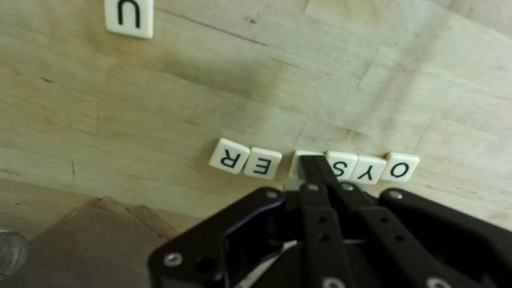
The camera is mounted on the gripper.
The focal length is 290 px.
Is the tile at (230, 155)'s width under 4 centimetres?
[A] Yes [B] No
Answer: [A]
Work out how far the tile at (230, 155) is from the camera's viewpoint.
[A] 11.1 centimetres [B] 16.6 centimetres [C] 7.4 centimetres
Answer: [B]
